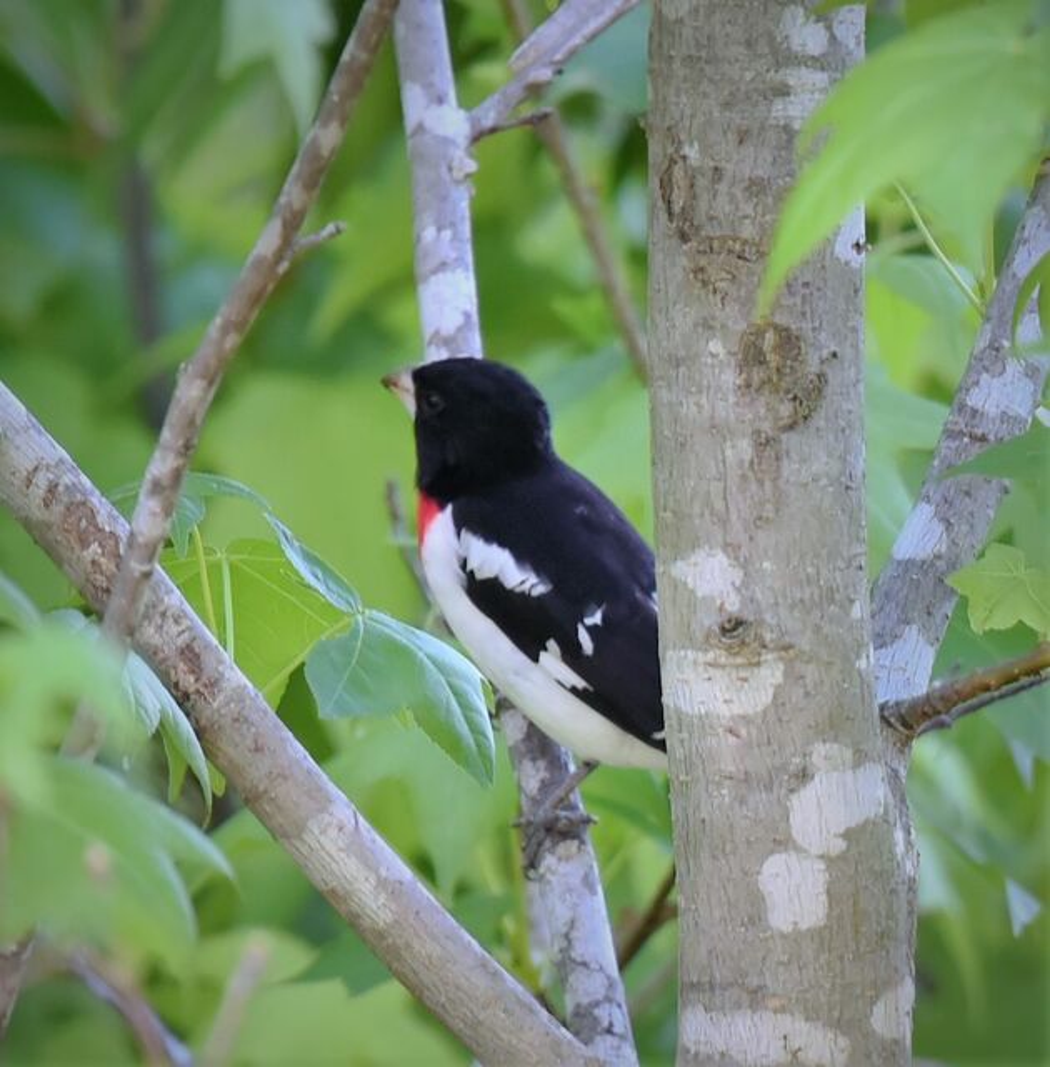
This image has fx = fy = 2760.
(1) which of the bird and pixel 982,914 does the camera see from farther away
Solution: Pixel 982,914.
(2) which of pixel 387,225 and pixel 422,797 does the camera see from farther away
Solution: Pixel 387,225.
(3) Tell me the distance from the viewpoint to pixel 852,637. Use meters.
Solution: 0.633 metres.
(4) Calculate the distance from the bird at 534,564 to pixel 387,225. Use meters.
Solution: 0.253 metres.
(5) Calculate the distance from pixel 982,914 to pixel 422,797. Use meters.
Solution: 0.329 metres.
